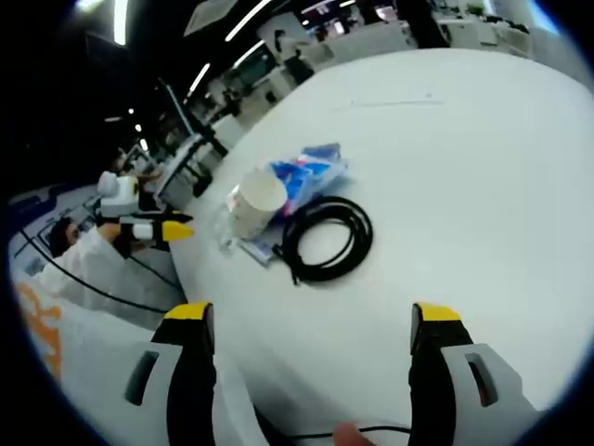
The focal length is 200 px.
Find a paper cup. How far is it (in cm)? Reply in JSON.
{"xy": [261, 197], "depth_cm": 23.7}
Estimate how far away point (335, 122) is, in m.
0.414
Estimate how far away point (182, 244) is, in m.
0.488
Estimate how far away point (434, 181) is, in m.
0.202
